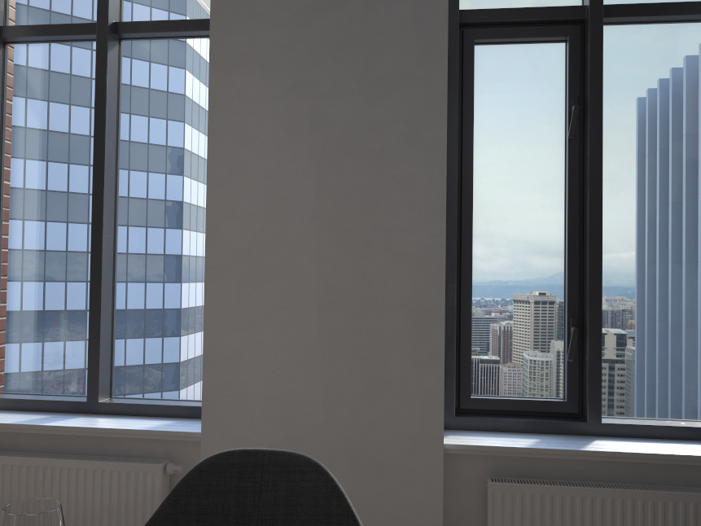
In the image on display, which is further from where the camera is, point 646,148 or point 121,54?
point 121,54

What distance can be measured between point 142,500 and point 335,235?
1.40m

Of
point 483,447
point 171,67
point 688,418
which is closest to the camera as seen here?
point 483,447

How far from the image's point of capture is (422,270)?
292 cm

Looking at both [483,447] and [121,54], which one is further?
[121,54]

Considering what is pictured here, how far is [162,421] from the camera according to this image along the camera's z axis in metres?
3.28

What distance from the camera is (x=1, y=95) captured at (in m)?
3.64

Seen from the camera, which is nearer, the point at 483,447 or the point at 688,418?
the point at 483,447

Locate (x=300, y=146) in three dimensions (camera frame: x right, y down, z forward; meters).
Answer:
(-0.21, -0.48, 2.99)

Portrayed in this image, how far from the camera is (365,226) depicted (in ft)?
9.67

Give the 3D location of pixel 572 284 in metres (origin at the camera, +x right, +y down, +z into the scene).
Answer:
(0.99, 0.10, 3.25)

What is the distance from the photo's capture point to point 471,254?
10.9 feet

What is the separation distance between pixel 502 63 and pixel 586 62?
1.21 ft

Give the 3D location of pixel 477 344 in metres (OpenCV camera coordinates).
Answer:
(0.58, 0.37, 3.34)

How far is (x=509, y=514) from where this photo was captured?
289 cm

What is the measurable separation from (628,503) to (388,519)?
93 centimetres

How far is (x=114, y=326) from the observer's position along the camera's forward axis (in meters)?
3.54

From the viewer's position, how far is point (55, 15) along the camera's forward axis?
362cm

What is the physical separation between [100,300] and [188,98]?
1071mm

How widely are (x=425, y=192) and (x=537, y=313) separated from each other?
2.79 ft

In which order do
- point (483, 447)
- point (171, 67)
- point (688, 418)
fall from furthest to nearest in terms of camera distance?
point (171, 67)
point (688, 418)
point (483, 447)

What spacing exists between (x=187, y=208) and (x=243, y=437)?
1.18m

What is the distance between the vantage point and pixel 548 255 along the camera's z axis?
3317mm
